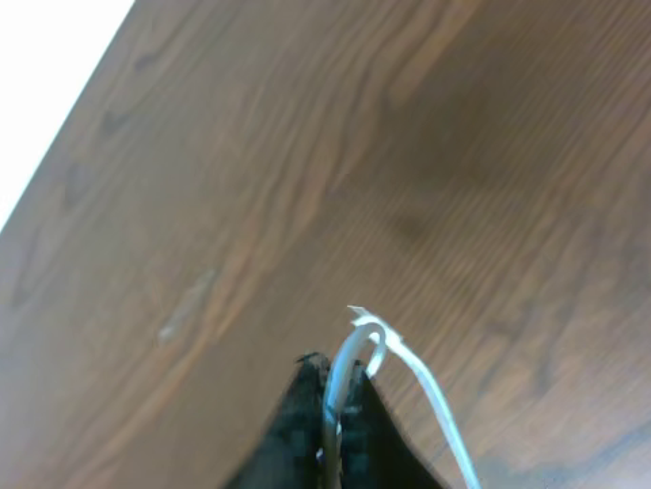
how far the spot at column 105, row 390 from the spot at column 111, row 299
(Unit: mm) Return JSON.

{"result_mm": 84}

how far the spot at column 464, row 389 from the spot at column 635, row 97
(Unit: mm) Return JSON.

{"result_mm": 182}

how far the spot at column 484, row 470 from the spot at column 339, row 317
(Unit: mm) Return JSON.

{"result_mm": 122}

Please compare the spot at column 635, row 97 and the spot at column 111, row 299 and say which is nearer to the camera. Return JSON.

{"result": "spot at column 635, row 97"}

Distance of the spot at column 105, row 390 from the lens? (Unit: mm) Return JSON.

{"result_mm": 404}

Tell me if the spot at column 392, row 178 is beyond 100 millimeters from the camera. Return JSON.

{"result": true}

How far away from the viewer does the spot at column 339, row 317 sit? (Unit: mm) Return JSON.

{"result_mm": 297}

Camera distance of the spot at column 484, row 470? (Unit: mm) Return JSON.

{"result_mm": 241}

